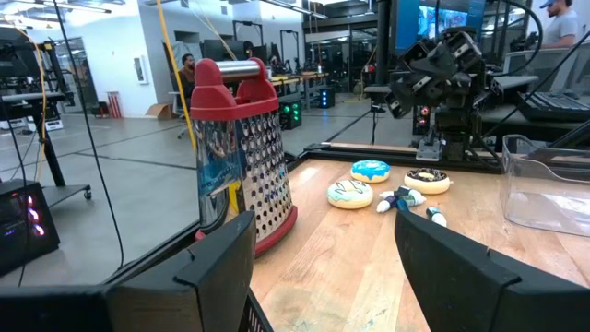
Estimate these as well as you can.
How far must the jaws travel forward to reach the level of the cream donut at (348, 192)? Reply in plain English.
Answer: The cream donut at (348, 192): 0.394 metres.
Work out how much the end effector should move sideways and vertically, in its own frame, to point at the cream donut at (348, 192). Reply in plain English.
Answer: Move the gripper 0.080 metres to the right and 0.166 metres down.
